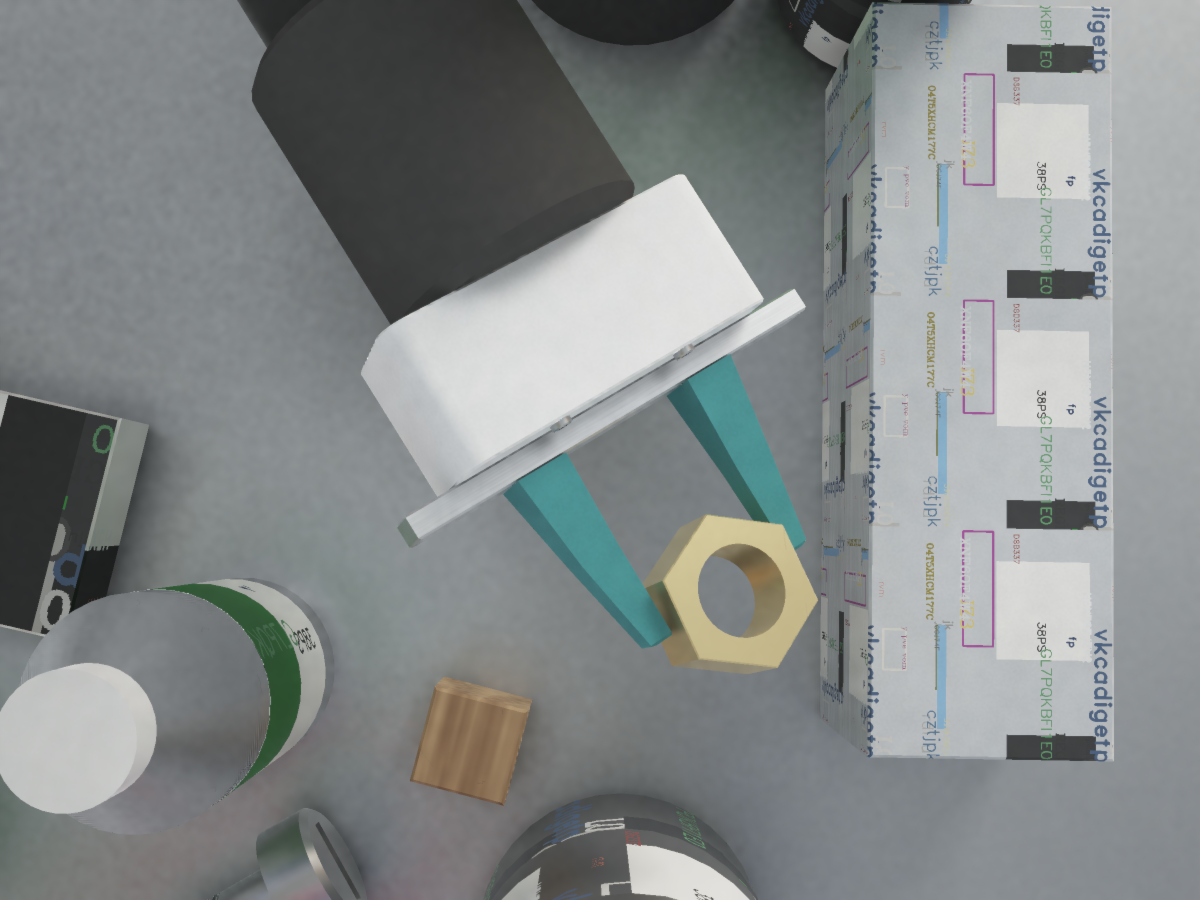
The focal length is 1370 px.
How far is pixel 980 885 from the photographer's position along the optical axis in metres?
0.429

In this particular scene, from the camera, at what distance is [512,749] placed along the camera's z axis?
1.320 ft

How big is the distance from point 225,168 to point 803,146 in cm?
18.7

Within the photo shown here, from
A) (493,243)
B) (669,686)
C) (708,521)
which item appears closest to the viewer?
(493,243)

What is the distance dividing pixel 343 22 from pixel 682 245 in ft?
0.284

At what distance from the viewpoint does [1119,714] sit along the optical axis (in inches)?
17.03

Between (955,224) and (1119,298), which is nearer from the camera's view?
(955,224)

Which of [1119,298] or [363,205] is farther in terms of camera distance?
[1119,298]

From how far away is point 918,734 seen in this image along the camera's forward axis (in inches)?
14.04

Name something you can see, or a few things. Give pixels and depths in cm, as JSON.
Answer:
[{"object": "cube", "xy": [471, 740], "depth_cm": 40.2}, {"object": "nut", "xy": [768, 581], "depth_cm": 31.1}]

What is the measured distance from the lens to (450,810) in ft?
1.409

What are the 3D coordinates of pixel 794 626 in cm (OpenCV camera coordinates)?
(4.3, 3.9, 30.2)

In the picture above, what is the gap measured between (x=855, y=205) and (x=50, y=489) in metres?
0.250

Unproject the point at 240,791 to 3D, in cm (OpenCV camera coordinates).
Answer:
(-11.3, 10.7, 42.9)

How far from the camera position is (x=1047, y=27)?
368 millimetres

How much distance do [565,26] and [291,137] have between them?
171mm

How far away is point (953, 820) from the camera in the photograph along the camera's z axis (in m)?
0.430

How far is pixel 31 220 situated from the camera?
440 millimetres
